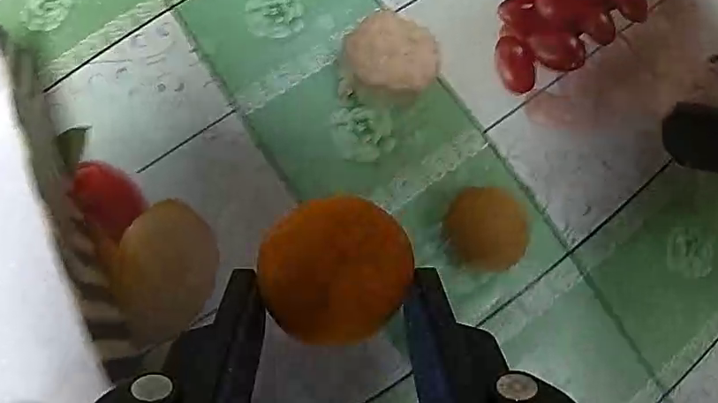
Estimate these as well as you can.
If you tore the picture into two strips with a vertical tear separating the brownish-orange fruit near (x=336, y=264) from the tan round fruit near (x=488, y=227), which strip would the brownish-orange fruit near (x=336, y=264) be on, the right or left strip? left
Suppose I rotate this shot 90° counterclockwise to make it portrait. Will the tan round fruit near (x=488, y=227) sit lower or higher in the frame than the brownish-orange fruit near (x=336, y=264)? higher
